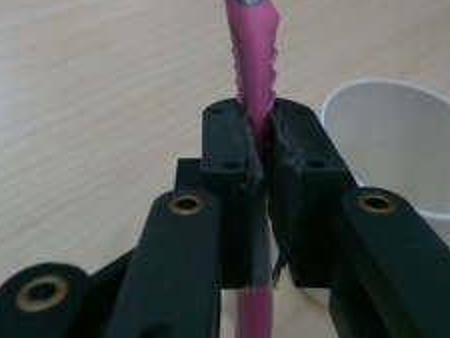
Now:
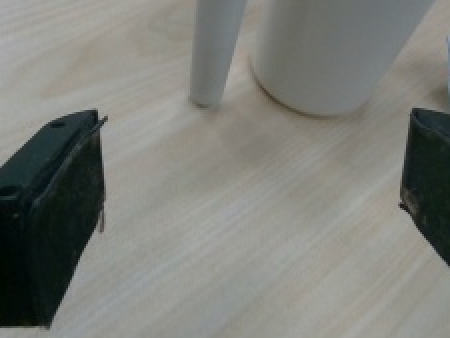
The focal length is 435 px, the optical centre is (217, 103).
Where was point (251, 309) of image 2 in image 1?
out of view
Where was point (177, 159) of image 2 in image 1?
out of view
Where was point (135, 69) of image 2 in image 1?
hidden
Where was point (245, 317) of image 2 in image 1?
out of view
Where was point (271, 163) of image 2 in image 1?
out of view
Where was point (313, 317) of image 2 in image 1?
out of view
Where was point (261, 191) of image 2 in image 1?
out of view
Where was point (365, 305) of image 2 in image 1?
out of view
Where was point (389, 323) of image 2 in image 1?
out of view
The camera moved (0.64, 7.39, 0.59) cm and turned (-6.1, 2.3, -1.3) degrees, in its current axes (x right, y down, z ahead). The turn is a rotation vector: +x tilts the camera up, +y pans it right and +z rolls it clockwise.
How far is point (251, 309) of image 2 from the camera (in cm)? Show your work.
Same point in image 1: out of view, so can't triangulate
Estimated depth ≈ 16.2 cm
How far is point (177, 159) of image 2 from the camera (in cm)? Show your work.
Same point in image 1: out of view, so can't triangulate
Estimated depth ≈ 20.0 cm
